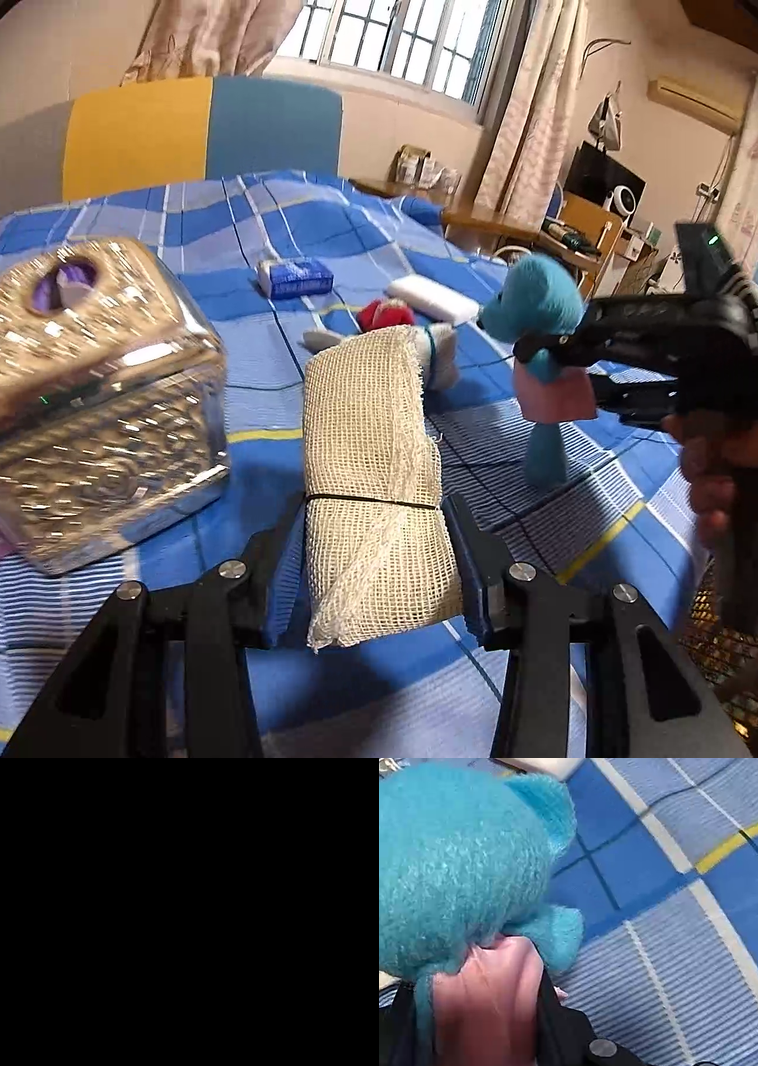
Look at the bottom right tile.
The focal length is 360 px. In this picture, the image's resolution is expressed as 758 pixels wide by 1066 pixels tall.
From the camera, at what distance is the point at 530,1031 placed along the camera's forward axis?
102mm

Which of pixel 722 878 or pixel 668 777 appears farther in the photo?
pixel 668 777

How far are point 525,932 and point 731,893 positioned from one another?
11.1 centimetres

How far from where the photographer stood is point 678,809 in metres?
0.199

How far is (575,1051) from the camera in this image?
0.270ft

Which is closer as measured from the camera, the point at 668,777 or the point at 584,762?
the point at 668,777

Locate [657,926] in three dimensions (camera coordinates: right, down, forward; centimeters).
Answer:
(4.4, 0.8, 17.7)

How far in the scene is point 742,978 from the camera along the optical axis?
0.488ft

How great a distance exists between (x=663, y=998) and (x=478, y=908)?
0.341ft

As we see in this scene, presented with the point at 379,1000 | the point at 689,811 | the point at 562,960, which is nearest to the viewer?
the point at 562,960

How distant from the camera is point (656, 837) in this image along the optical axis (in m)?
0.198

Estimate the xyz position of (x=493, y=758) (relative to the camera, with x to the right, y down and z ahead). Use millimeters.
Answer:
(-61, -132, 289)

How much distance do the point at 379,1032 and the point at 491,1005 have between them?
0.032 metres

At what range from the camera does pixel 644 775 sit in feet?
0.715

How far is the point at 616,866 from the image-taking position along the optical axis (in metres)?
0.201

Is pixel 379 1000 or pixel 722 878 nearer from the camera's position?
pixel 722 878

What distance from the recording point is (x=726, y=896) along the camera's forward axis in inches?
6.64

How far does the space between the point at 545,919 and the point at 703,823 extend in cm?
12.2

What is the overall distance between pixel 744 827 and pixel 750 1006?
0.093 m

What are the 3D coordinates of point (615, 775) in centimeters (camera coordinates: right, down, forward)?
(3.4, -8.8, 22.6)

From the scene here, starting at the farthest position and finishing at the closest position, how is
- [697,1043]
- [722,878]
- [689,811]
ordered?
[689,811], [722,878], [697,1043]

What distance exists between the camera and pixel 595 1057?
7.8 centimetres
